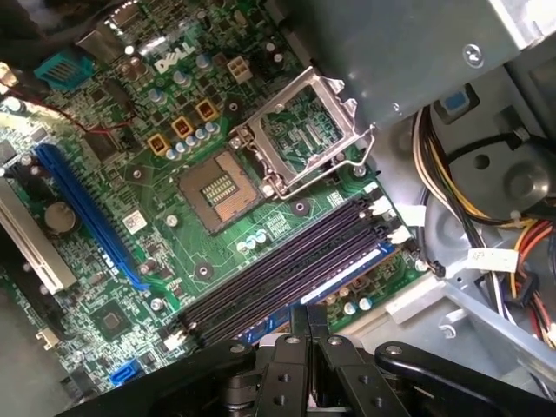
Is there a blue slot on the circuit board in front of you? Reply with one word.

Yes

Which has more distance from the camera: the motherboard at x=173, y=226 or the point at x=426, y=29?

the motherboard at x=173, y=226

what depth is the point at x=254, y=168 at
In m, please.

0.216 metres

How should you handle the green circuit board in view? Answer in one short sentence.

Hold it gently by its edges and avoid touching the exposed contacts.

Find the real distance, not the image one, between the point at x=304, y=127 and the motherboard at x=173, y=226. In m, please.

0.105 metres

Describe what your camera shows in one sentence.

A gripper reaches over the inside of an open computer case, with a green Dell motherboard, an open metal socket frame, long memory slots and bundled cables on the right.

